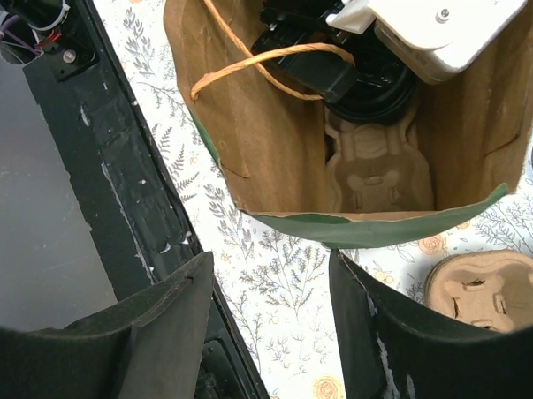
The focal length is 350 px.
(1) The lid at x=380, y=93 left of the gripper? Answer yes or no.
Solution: no
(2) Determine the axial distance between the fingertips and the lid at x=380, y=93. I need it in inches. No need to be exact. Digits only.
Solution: 7
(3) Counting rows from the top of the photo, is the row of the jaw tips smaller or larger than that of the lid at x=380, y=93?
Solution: larger
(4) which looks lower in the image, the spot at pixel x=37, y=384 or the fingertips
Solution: the spot at pixel x=37, y=384
